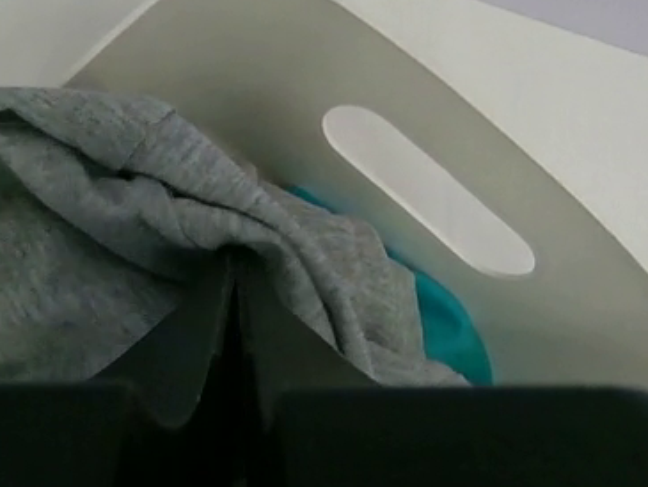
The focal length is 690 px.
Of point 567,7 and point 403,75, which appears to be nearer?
point 403,75

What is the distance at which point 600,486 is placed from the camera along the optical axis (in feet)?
0.111

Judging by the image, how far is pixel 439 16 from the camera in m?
0.336

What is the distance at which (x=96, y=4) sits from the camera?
0.271m

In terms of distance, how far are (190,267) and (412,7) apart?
0.241 meters

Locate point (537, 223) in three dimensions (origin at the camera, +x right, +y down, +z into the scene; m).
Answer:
(0.064, -0.007, 0.217)

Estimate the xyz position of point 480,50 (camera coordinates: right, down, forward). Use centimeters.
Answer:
(7.6, -9.5, 34.2)

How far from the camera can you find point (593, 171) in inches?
14.05

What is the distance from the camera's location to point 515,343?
0.270m

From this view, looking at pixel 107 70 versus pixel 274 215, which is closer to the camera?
pixel 274 215

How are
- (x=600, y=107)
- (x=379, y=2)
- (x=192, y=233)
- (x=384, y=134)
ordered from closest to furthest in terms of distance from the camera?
(x=192, y=233) < (x=384, y=134) < (x=379, y=2) < (x=600, y=107)

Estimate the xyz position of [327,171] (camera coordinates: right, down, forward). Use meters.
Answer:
(0.001, -0.025, 0.241)

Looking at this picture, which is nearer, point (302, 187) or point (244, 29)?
point (244, 29)

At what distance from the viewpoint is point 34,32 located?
0.260 m

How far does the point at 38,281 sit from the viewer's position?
0.416 ft

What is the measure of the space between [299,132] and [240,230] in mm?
108

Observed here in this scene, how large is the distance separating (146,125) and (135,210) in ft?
0.055

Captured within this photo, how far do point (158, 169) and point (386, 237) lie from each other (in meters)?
0.140

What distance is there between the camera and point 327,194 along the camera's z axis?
0.251m

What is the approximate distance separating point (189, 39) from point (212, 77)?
0.067 ft

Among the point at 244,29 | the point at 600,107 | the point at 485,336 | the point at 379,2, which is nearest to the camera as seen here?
the point at 244,29

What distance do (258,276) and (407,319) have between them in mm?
97

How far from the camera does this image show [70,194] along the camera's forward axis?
12.4 cm
